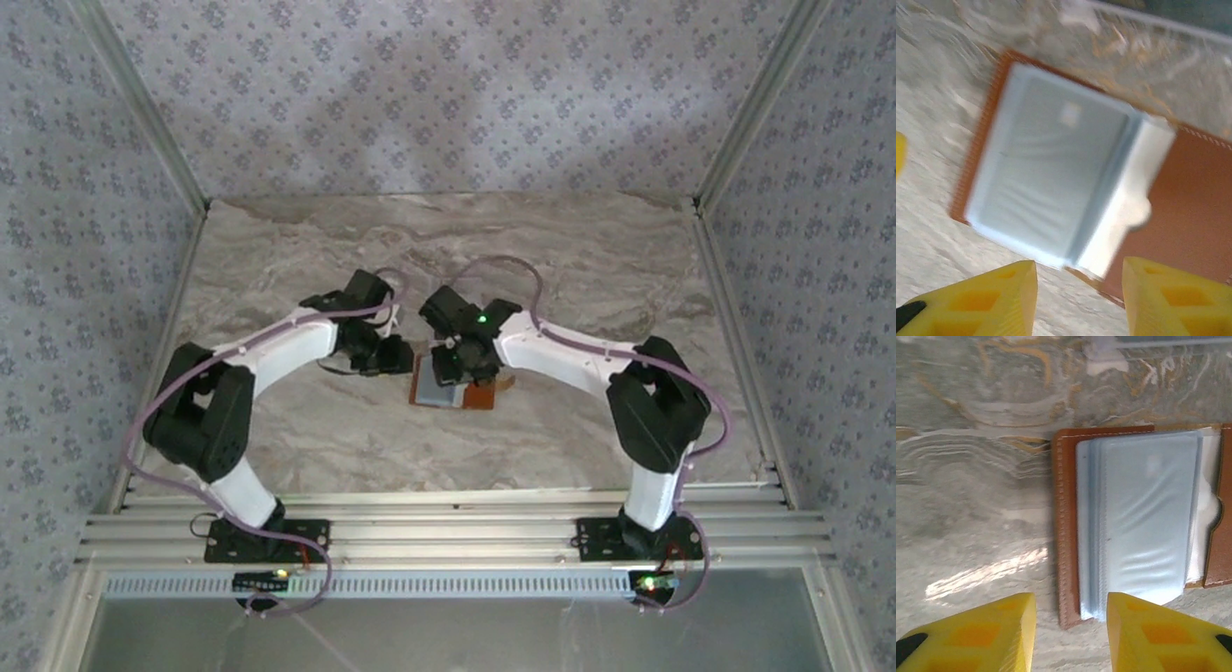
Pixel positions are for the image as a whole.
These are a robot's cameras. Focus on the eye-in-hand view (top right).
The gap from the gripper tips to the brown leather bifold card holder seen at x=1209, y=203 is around 7.9 centimetres.
